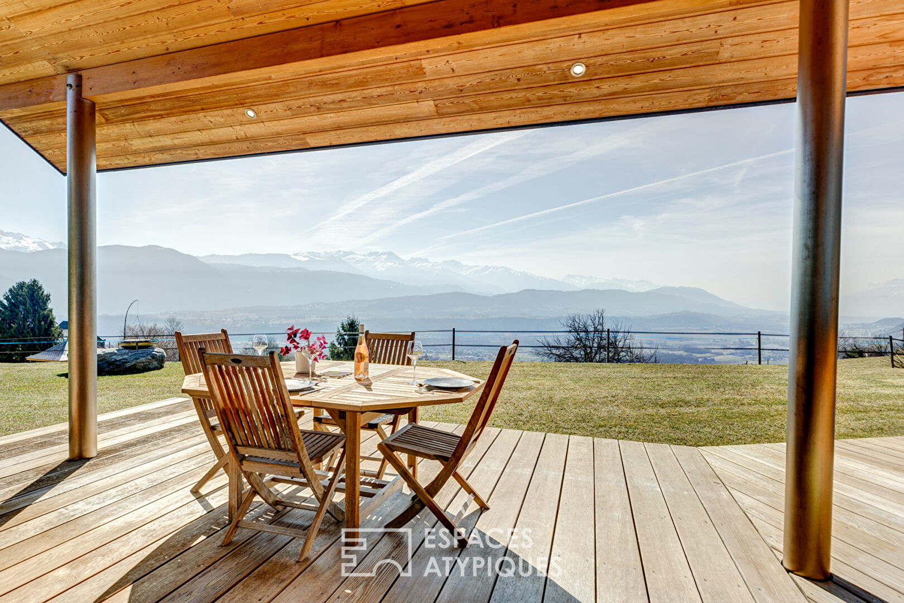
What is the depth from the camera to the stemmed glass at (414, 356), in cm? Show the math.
Edge pixels: (417, 340), (408, 383)
Actual span parallel to the image plane ≈ 25.6 cm
Span in the image = √((417 − 408)² + (383 − 340)²) = 44 px
Focal length ≈ 440 px
Depth = focal length × actual span / span in the image = 440 × 25.6 / 44 = 256.0 cm
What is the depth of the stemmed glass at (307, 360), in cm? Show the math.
Edge pixels: (309, 347), (307, 375)
Actual span parallel to the image plane ≈ 16.7 cm
Span in the image = √((309 − 307)² + (375 − 347)²) = 28 px
Depth = focal length × actual span / span in the image = 440 × 16.7 / 28 = 262.4 cm
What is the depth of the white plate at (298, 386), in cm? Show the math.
Edge pixels: (285, 382), (316, 382)
Actual span parallel to the image plane ≈ 15.9 cm
Span in the image = 316 − 285 = 31 px
Depth = focal length × actual span / span in the image = 440 × 15.9 / 31 = 225.7 cm
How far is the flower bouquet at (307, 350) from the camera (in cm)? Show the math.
Edge pixels: (311, 331), (296, 371)
Actual span parallel to the image plane ≈ 24.7 cm
Span in the image = √((311 − 296)² + (371 − 331)²) = 43 px
Depth = focal length × actual span / span in the image = 440 × 24.7 / 43 = 252.7 cm
